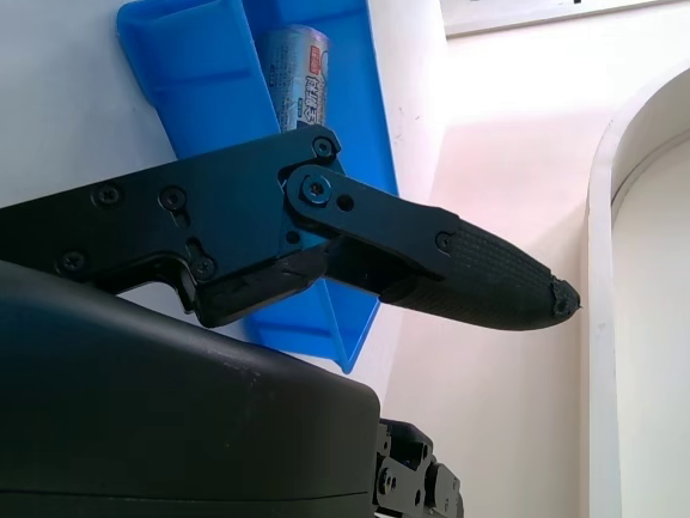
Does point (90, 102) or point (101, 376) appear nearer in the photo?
point (101, 376)

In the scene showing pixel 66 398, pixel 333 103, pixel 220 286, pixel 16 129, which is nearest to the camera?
pixel 66 398

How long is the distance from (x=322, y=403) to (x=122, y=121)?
191 millimetres

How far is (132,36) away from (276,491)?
0.684 ft

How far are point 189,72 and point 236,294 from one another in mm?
167

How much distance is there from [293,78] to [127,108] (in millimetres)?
108

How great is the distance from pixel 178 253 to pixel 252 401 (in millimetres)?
26

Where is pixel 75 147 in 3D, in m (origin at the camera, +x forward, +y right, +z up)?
(0.197, -0.112, 0.046)

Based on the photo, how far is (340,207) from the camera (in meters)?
0.086

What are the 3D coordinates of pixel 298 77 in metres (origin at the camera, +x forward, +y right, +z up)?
(0.292, -0.029, 0.112)

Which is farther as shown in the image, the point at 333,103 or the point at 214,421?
the point at 333,103

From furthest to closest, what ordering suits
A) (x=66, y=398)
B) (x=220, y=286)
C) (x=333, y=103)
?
(x=333, y=103), (x=220, y=286), (x=66, y=398)

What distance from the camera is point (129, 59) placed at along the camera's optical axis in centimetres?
21.3

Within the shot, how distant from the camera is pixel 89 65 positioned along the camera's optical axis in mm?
201

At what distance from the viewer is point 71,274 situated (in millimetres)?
68

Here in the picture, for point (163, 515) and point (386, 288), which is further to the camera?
point (386, 288)

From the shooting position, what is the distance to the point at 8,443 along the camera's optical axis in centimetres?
4.8

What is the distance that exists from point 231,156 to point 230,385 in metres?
0.038

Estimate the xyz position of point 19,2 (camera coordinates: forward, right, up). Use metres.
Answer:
(0.174, -0.120, 0.094)

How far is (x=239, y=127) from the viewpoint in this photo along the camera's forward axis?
0.219 m

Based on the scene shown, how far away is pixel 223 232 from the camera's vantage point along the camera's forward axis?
0.077 meters

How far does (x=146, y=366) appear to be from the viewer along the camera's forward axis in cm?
5.8

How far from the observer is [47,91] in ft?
0.606
